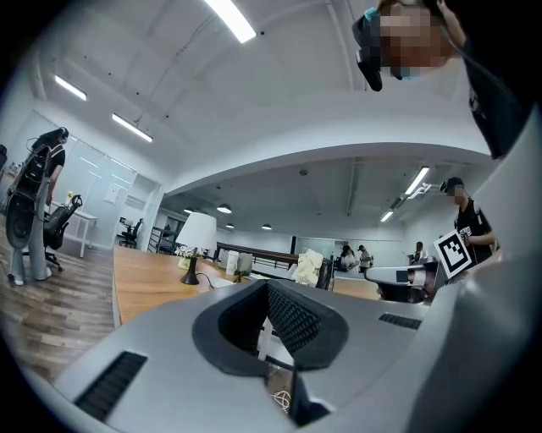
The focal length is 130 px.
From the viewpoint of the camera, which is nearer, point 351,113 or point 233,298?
point 233,298

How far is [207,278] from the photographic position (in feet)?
2.32

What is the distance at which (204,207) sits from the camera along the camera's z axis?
20.304 feet

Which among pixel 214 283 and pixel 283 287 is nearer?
pixel 283 287

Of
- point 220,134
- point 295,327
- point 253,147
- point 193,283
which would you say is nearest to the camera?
point 295,327

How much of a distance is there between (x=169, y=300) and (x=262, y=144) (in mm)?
2059

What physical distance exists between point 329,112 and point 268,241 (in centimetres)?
630.1

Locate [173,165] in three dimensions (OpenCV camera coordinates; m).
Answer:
(-3.139, -1.711, 3.491)

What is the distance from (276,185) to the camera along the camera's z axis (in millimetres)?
4415

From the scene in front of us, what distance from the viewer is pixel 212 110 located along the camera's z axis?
222.0 centimetres

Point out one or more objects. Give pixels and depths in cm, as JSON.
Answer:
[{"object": "lamp", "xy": [196, 235], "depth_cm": 54.6}]

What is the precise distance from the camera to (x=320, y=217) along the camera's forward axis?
19.930ft

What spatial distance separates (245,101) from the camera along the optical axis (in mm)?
2011

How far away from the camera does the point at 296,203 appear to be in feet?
17.60

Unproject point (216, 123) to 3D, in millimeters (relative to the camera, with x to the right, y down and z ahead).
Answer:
(-1225, -2238, 2511)

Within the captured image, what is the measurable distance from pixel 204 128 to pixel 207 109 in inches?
22.91

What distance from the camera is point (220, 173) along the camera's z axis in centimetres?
213.9

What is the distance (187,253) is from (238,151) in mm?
1896
